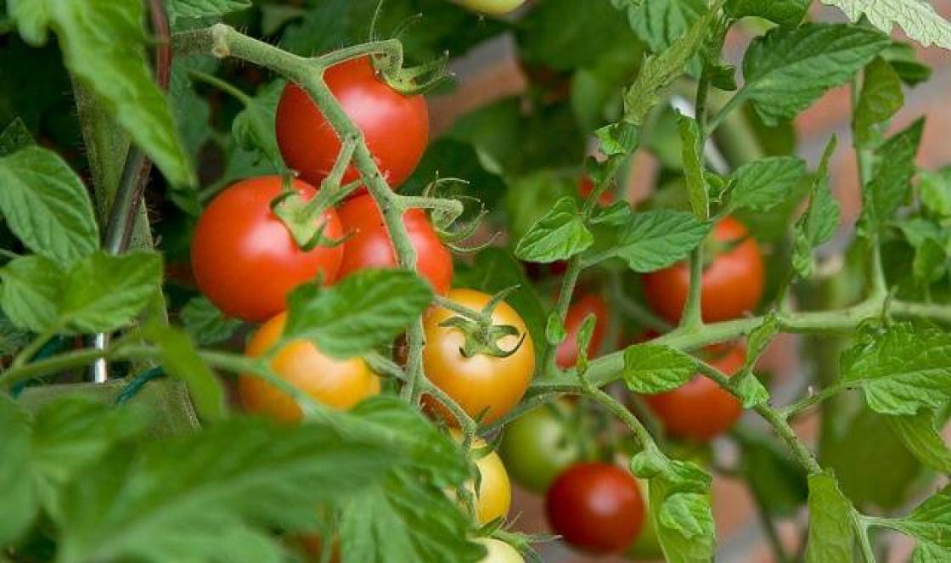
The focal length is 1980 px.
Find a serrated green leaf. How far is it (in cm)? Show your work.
Pixel: (357, 311)
Endpoints: (285, 328), (432, 292)
Size in the image = √((432 - 285)² + (328 - 292)²) = 151 px
True size ≈ 4.1 cm
Distance from the camera = focal length · true size / size in the image = 1980 · 4.1 / 151 = 53.8 cm
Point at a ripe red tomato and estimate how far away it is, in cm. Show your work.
Pixel: (256, 250)
Endpoints: (191, 263), (341, 233)
Size in the image = √((341 - 191)² + (263 - 233)²) = 153 px
True size ≈ 4.9 cm
Distance from the camera = focal length · true size / size in the image = 1980 · 4.9 / 153 = 63.4 cm
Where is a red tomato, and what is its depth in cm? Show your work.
Pixel: (366, 110)
Endpoints: (277, 126), (427, 124)
Size in the image = √((427 - 277)² + (126 - 124)²) = 150 px
True size ≈ 5.0 cm
Distance from the camera = focal length · true size / size in the image = 1980 · 5.0 / 150 = 66.0 cm
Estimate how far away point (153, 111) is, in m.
0.51
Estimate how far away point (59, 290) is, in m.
0.55
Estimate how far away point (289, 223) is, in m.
0.63
